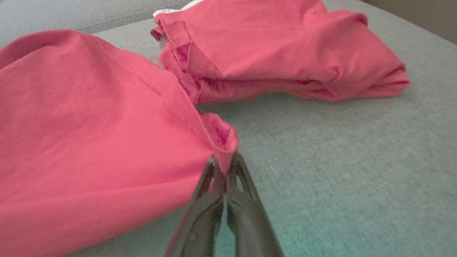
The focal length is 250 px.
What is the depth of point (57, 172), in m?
0.137
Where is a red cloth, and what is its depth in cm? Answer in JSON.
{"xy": [259, 43], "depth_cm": 17.3}
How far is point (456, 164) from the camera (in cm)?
14.5
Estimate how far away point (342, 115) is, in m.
0.175
